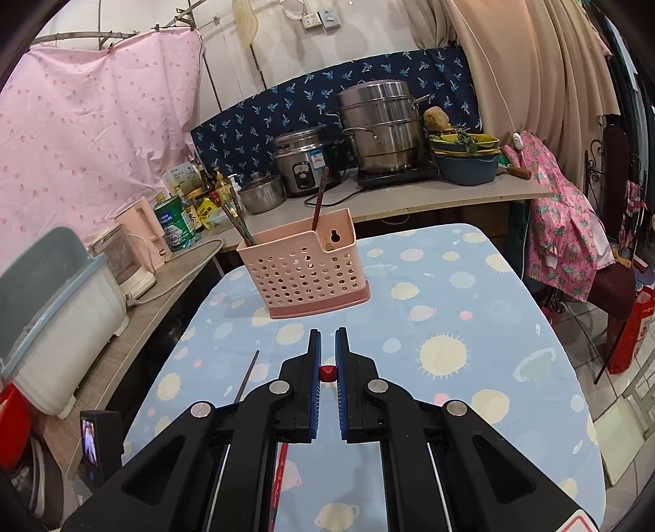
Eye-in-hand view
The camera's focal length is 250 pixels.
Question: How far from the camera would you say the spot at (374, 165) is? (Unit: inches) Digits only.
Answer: 31.4

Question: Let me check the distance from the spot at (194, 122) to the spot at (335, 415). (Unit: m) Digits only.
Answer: 1.531

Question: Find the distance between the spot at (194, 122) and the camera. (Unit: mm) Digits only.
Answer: 1095

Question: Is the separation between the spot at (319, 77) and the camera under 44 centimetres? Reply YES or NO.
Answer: NO

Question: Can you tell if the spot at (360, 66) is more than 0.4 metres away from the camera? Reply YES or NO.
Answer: YES

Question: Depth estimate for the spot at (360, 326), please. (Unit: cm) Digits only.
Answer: 37.5

